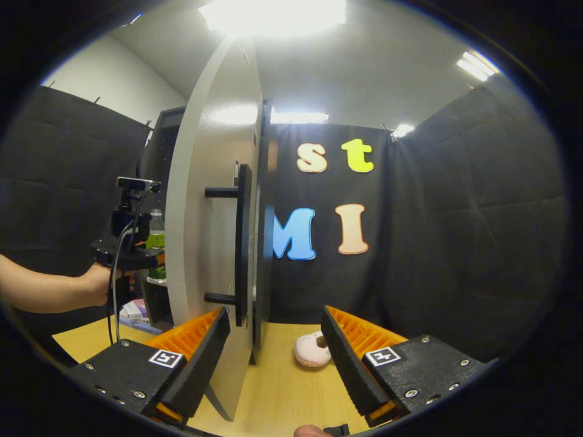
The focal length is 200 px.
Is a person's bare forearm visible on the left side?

Yes, it is.

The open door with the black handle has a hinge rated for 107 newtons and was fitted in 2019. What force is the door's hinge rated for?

The door's hinge is rated for 107 newtons.

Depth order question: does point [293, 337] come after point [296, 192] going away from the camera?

nope

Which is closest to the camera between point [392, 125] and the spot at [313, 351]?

the spot at [313, 351]

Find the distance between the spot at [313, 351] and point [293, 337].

19.7 centimetres

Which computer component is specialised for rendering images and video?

The GPU (graphics processing unit)

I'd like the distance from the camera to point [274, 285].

88.5 centimetres

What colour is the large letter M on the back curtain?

The letter M is blue.

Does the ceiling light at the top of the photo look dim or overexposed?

Overexposed

